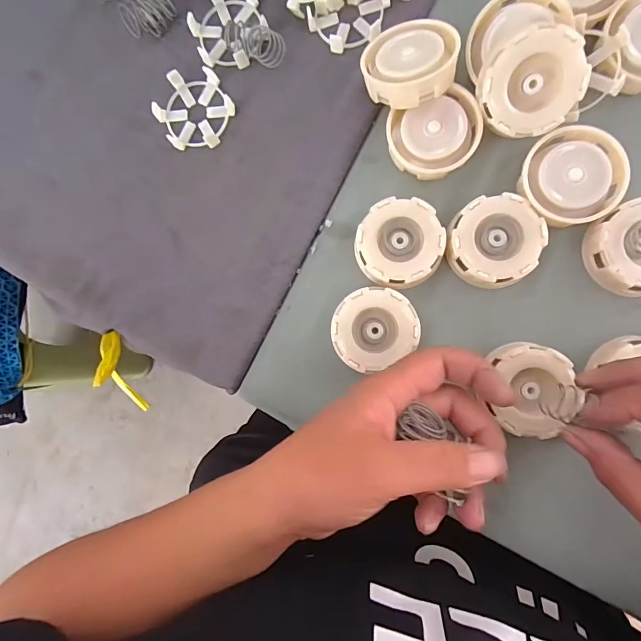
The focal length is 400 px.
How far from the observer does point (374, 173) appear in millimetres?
298

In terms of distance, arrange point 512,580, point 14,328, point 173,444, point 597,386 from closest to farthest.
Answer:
point 597,386, point 512,580, point 14,328, point 173,444

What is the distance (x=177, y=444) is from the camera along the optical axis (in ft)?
3.384

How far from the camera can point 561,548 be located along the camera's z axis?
0.901ft

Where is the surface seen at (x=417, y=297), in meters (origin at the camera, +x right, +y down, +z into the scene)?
(0.072, -0.017, 0.291)

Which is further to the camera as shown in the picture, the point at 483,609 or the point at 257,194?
the point at 257,194

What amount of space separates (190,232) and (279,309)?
9.3cm

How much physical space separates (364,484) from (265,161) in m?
0.242

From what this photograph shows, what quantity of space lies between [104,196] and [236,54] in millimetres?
150

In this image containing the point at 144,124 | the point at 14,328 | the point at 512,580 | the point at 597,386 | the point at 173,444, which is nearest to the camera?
the point at 597,386

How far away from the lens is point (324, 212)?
11.85 inches

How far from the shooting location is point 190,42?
0.309 m

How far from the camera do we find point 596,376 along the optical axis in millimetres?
211

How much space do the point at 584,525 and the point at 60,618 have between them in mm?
331

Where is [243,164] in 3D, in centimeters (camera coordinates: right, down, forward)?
(-6.0, -12.1, 30.6)

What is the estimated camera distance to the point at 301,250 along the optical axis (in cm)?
30.2

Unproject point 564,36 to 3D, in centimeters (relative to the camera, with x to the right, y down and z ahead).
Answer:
(14.3, -16.7, 23.2)

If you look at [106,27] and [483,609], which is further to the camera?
[106,27]

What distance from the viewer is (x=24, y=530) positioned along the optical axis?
1017mm

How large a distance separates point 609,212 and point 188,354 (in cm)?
31.3

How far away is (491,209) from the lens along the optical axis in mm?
268

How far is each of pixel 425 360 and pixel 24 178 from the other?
1.140 ft
